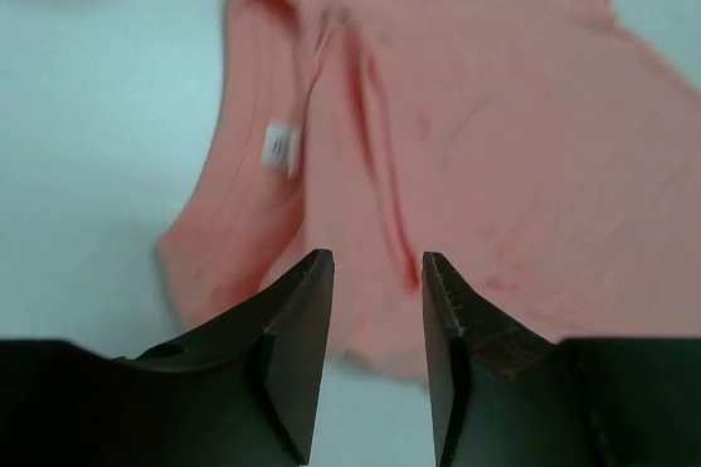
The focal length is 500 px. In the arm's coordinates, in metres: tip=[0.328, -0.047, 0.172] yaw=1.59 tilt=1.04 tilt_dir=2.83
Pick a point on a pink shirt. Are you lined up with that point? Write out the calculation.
Pink shirt: pixel (459, 78)
Spot straight below the gripper: (257, 251)
Error right in the image ≈ 0.139 m
Error up in the image ≈ 0.122 m
Image right, in the arm's axes = (cos(yaw), sin(yaw)) = (cos(1.59), sin(1.59)) = (-0.019, 1.000)
Image up, in the arm's axes = (-sin(yaw), cos(yaw)) = (-1.000, -0.019)
Move = error right * image right + error up * image up = 0.139 * (-0.019, 1.000) + 0.122 * (-1.000, -0.019) = (-0.125, 0.137) m
Target = tip + move = (0.328, -0.047) + (-0.125, 0.137) = (0.203, 0.090) m
Length of the move = sqrt((-0.125)^2 + 0.137^2) = 0.185 m
Lined up (within 0.02 m)? 0.185 >= 0.02, so no
